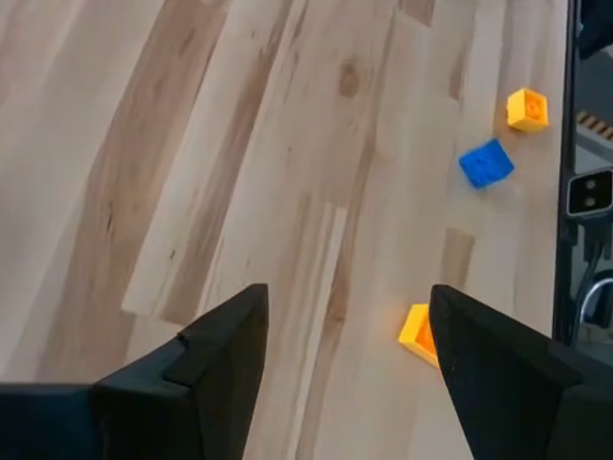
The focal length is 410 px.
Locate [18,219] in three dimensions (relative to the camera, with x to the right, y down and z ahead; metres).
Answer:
(-0.164, -0.006, 0.238)

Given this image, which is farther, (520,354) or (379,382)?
(379,382)

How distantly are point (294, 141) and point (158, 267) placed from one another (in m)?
0.133

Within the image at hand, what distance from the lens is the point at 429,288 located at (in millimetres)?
329

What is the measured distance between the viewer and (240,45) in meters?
0.311

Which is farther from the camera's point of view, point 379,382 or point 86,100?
point 379,382

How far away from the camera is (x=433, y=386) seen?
31.4 centimetres

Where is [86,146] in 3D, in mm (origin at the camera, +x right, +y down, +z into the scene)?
(-136, -52, 258)

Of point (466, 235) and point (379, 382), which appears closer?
point (379, 382)

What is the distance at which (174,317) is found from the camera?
0.257m

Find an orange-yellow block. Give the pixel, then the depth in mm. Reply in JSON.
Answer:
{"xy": [418, 335], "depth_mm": 296}

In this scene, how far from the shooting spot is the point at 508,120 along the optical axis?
40.0 cm

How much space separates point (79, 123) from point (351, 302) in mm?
215

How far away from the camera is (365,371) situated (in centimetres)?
29.6

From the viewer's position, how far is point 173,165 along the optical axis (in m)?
0.275

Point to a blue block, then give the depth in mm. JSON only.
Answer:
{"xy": [485, 162], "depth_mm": 348}

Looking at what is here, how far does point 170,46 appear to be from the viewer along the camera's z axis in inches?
11.44

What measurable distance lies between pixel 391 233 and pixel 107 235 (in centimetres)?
20.1

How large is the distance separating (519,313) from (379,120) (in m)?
0.209
